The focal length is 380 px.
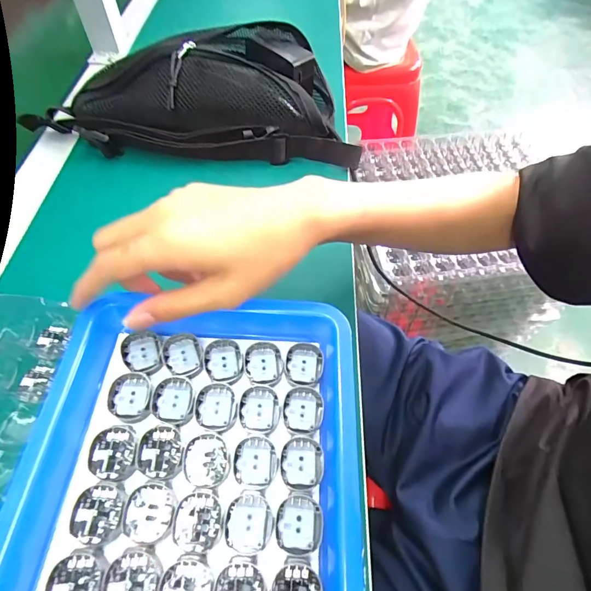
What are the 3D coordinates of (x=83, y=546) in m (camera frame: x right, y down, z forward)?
(-0.106, 0.125, 0.188)

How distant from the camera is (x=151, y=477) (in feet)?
0.68

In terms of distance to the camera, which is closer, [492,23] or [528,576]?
[528,576]

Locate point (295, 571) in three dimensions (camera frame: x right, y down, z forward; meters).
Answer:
(0.000, 0.137, 0.187)

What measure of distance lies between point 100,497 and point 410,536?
0.27 metres

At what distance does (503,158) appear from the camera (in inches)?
25.03

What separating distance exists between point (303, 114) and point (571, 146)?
1938 mm

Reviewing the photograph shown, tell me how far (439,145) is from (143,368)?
24.05 inches

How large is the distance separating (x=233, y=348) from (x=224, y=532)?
10.5 cm

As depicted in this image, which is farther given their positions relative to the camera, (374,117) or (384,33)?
(374,117)

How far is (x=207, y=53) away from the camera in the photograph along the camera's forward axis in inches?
15.35

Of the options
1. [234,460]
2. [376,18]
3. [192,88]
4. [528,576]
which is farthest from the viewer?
[376,18]

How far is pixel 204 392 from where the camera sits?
0.773 ft

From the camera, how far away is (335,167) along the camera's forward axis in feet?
1.32

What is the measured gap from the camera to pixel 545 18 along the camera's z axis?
1918 mm

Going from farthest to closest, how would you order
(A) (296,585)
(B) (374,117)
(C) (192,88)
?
(B) (374,117)
(C) (192,88)
(A) (296,585)

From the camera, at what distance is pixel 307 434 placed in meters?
0.23

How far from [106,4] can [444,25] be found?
2.08 meters

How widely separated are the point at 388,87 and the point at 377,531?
1002 millimetres

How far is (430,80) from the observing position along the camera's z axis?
166.1 cm

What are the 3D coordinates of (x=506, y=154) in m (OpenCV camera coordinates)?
(0.359, -0.240, 0.641)

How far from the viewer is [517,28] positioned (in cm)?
191.1

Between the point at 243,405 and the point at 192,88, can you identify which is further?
the point at 192,88
